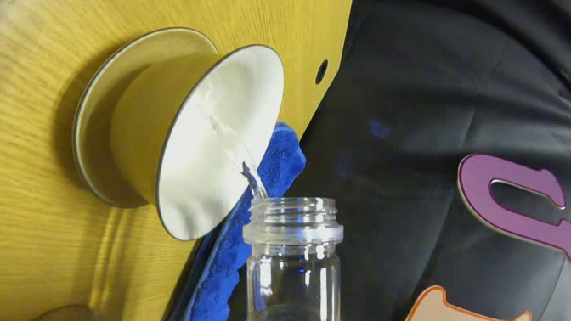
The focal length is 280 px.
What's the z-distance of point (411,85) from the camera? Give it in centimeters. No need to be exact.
Around 57 cm.

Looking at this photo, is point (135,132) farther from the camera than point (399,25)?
No.

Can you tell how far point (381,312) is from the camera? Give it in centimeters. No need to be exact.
Around 49 cm.

